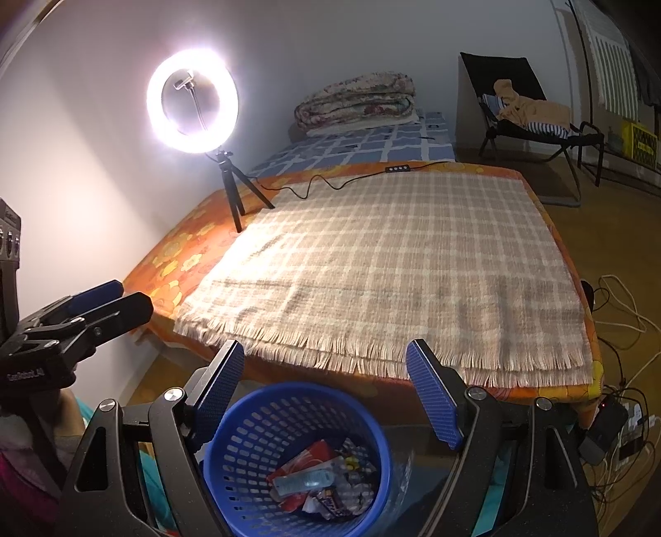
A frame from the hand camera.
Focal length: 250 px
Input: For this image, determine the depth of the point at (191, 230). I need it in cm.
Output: approx. 77.0 centimetres
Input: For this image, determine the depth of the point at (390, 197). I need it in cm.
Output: approx. 52.4 centimetres
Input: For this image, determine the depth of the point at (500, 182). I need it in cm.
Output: approx. 47.2 centimetres
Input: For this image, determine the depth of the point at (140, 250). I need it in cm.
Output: approx. 76.3 centimetres
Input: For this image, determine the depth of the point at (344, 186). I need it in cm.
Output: approx. 62.5 centimetres
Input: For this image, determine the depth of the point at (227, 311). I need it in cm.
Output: approx. 39.3 centimetres
